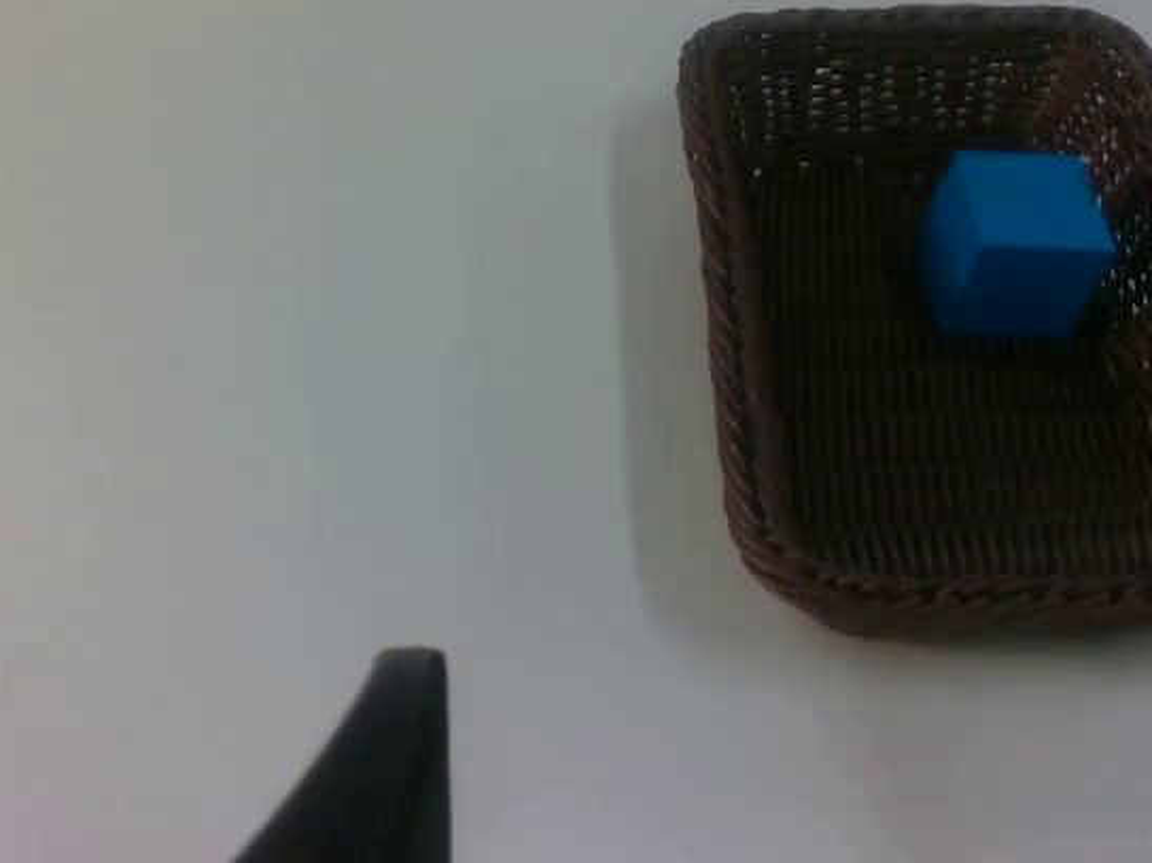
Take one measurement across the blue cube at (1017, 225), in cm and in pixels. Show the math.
Real size ≈ 7.0 cm
Edge pixels: (1014, 339), (1019, 154)
Apparent size = √((1019 - 1014)² + (339 - 154)²) = 185 px
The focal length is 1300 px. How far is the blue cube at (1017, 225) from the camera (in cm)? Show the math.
Distance from the camera = focal length × real size / apparent size = 1300 × 7.0 / 185 = 49.2 cm
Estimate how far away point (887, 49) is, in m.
0.561
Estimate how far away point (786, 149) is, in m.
0.583
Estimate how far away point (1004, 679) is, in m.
0.431
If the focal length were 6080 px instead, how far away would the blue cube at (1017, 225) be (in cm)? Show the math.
Distance from the camera = focal length × real size / apparent size = 6080 × 7.0 / 185 = 230.1 cm
